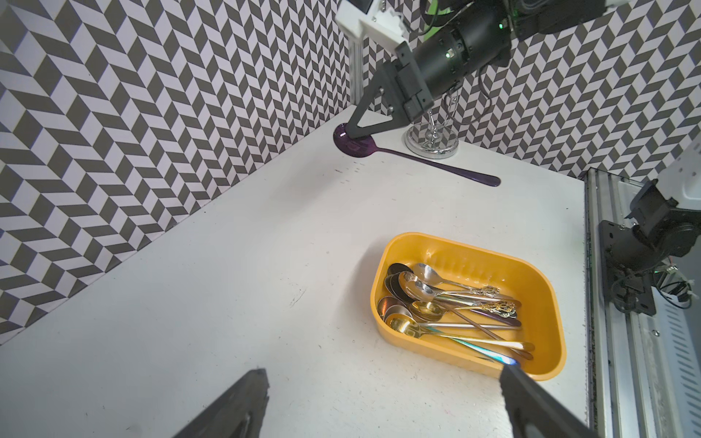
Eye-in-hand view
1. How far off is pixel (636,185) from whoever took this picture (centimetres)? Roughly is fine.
59 centimetres
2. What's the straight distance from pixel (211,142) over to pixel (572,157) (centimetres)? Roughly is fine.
86 centimetres
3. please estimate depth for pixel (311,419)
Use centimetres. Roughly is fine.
29 centimetres
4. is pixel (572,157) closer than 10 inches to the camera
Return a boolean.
false
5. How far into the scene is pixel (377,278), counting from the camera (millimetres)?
347 millimetres
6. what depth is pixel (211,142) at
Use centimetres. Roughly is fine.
48 centimetres
